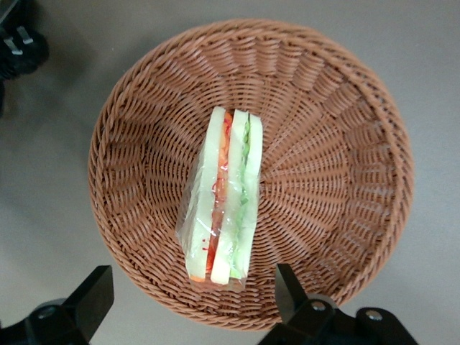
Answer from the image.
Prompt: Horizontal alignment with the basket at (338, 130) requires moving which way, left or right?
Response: right

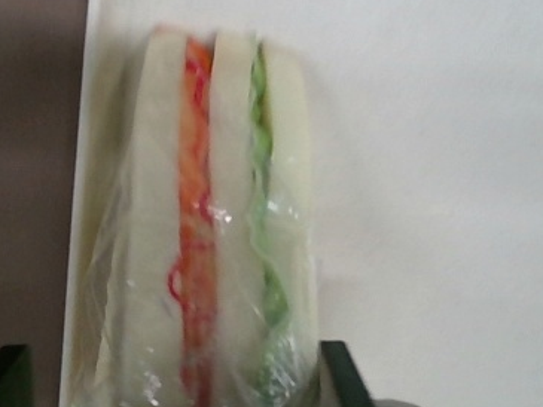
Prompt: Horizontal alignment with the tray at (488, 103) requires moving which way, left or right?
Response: right

